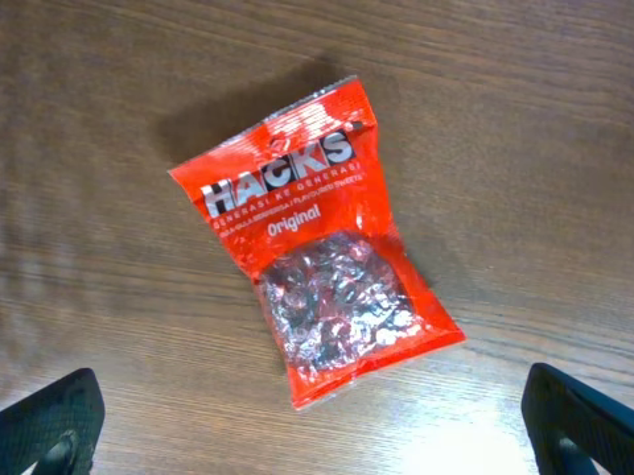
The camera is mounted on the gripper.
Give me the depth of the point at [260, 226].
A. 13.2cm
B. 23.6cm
B
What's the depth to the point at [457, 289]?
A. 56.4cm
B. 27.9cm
B
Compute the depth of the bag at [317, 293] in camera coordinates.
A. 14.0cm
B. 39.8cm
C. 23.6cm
C
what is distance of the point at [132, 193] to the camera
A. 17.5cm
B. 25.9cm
B
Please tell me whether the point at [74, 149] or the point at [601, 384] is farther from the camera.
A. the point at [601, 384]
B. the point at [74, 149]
A
